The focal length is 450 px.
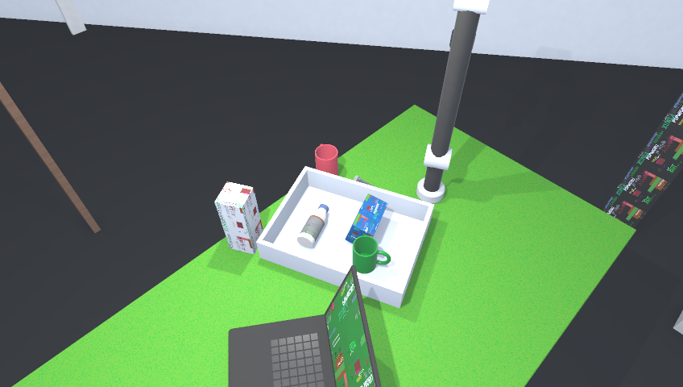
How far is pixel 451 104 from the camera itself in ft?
3.656

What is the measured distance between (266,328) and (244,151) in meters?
1.854

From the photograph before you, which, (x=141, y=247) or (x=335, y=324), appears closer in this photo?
(x=335, y=324)

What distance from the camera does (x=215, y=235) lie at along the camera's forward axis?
2385 mm

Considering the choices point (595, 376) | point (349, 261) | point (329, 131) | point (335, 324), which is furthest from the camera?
point (329, 131)

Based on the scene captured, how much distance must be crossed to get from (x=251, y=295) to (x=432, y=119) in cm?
89.1

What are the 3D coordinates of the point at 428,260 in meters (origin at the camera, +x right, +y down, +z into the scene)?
(0.236, 0.181, 1.234)

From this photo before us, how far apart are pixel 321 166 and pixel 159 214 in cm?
147.0

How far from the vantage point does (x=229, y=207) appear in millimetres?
1108

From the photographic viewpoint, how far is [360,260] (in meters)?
1.157

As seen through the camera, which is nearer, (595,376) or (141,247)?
(595,376)

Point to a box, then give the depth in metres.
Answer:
(239,217), 1.128 metres

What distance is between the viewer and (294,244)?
1265 millimetres

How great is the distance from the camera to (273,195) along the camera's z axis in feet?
8.408

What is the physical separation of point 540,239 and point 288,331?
0.740 m

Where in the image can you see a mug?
(366, 248)

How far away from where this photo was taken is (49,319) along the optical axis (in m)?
2.076

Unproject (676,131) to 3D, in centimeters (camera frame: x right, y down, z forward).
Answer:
(133.9, -25.0, 181.0)

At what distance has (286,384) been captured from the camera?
100.8cm
